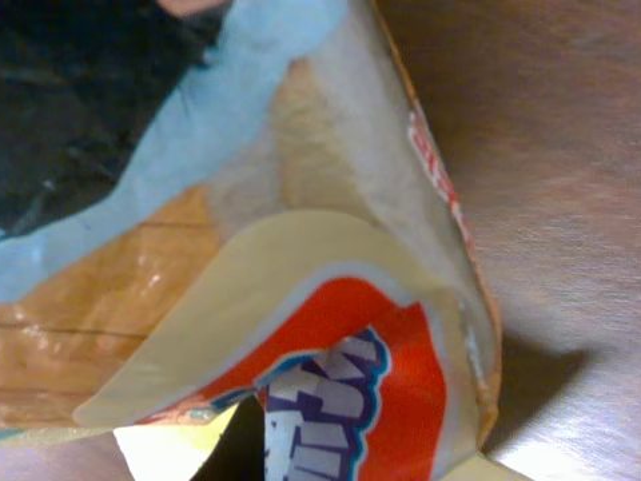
The spot at pixel x=512, y=130 and the spot at pixel x=318, y=384: which of them is farther from the lens? -> the spot at pixel x=512, y=130
What depth does the camera see the spot at pixel x=512, y=23 at? In centimeters, please. -> 9.3 cm
Estimate the distance between the camera and the spot at pixel x=569, y=217. In centimeters, please. -> 10.0 cm
Estimate how far the spot at pixel x=512, y=23 lies from the spot at pixel x=636, y=123 in the physical scene. In centimeters, please. -> 3.3 cm
Find the real distance, not the image one, between the spot at pixel x=636, y=265 and the spot at pixel x=318, y=384. In centimeters, please. -> 7.9 cm
Give me the depth of the spot at pixel x=636, y=123. In centimeters, please. -> 9.3 cm
depth from camera for the spot at pixel x=636, y=338
In centimeters, please. -> 10.4 cm
